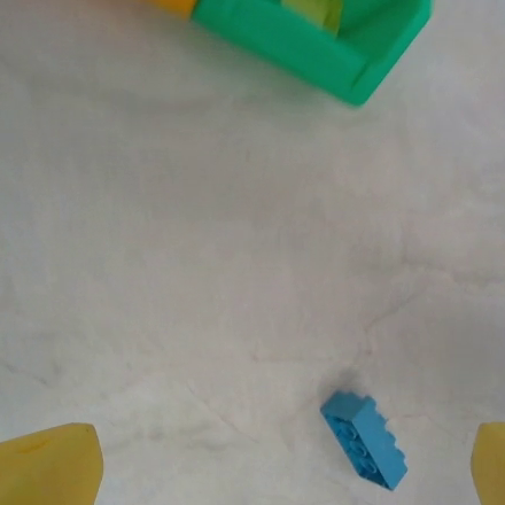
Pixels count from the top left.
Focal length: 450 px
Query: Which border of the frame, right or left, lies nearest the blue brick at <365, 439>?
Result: right
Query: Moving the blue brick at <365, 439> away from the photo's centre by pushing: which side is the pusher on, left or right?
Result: left
